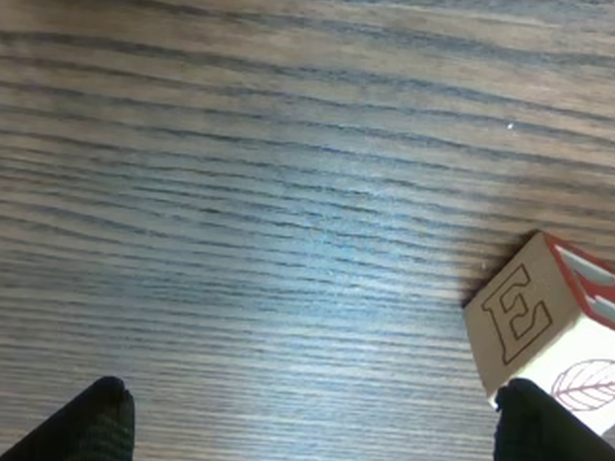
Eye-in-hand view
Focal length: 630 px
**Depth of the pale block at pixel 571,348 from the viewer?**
approx. 129 mm

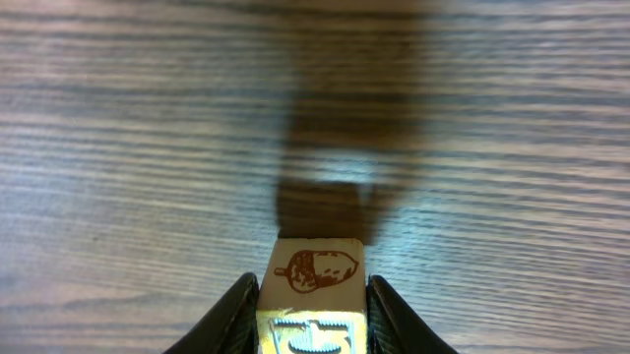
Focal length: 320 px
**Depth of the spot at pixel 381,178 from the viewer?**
approx. 95 mm

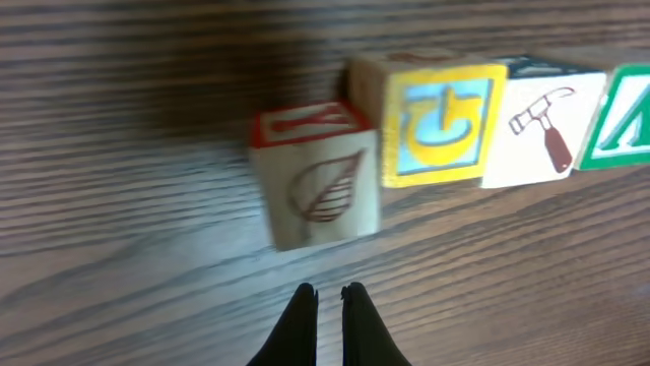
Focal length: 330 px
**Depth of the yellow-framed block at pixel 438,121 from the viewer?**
approx. 78 mm

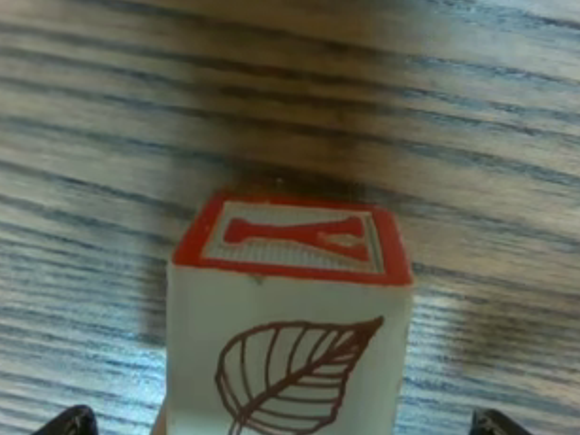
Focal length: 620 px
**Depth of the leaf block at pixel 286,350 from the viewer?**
approx. 74 mm

